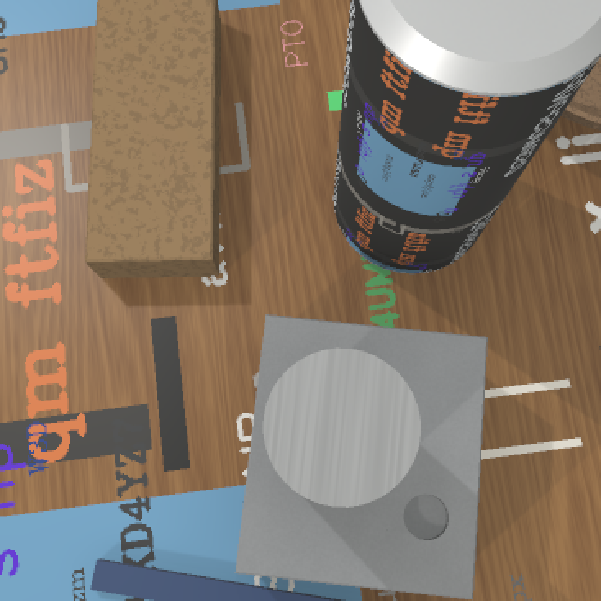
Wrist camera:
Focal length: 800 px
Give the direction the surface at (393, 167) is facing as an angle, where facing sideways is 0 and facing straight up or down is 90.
0°
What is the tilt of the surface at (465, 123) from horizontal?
90°
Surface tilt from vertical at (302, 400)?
90°
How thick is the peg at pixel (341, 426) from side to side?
3.2 centimeters
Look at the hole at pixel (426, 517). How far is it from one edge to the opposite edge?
1.2 centimeters
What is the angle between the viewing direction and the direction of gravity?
13°
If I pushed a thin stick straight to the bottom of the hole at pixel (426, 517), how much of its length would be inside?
0.3 centimeters
